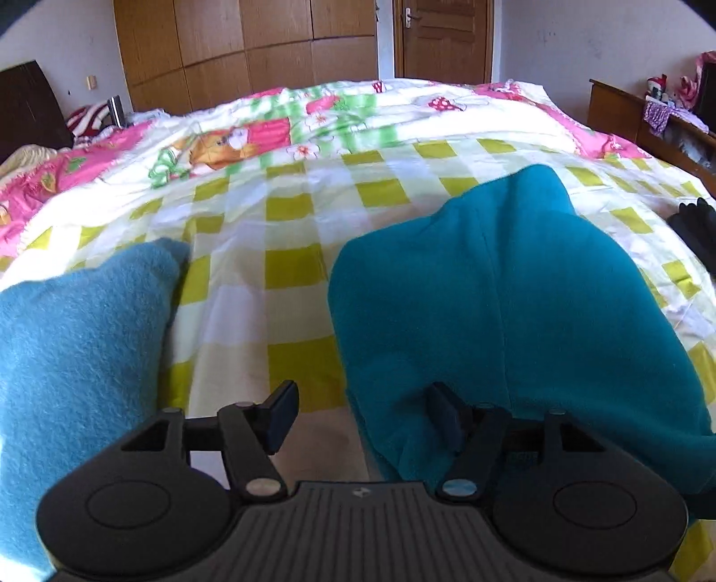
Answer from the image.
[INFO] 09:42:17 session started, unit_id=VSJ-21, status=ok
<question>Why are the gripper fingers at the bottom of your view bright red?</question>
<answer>They aren't red; they're black.</answer>
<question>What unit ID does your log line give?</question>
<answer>VSJ-21</answer>
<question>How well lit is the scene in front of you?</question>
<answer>Brightly lit, apparently by daylight.</answer>
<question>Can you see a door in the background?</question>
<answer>Yes, there is a brown wooden door at the back of the room.</answer>
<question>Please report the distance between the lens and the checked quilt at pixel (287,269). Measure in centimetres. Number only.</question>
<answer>27.9</answer>
